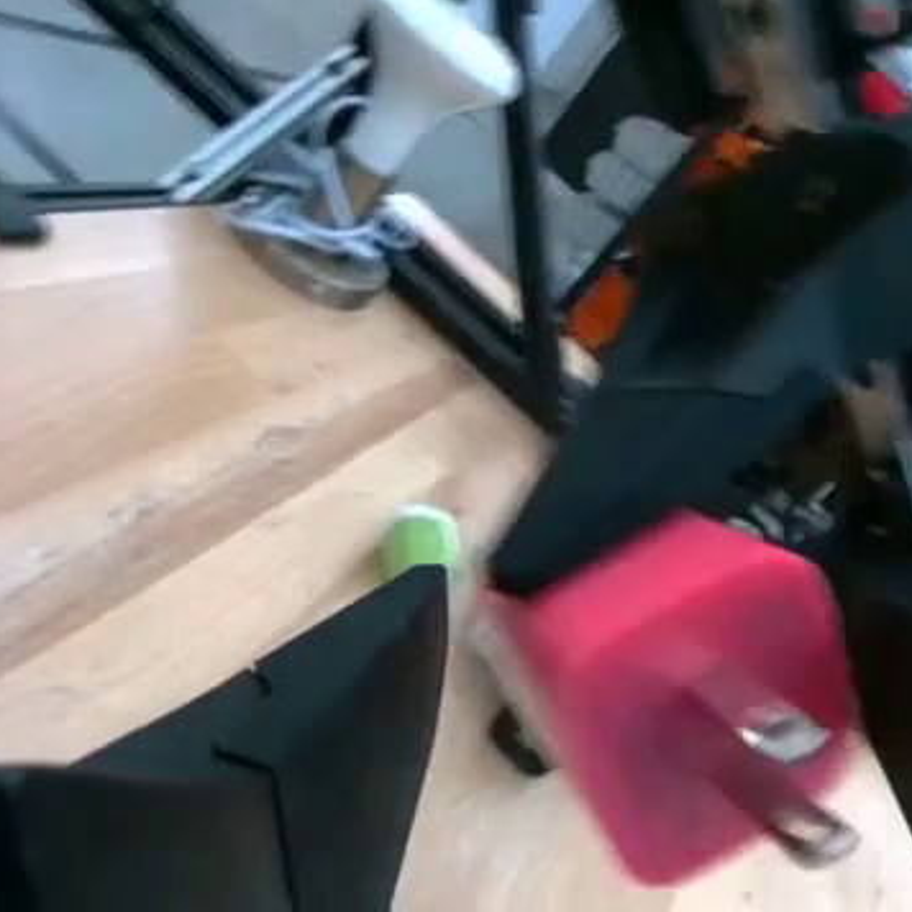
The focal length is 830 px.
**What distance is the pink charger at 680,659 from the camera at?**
The pink charger at 680,659 sits about 3.6 in away.

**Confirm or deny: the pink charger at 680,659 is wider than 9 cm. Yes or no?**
No

